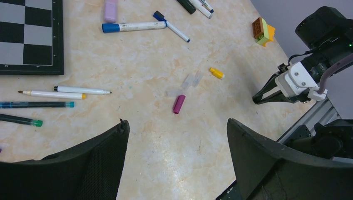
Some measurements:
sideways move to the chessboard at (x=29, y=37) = 233 mm left
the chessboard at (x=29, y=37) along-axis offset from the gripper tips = 170 mm
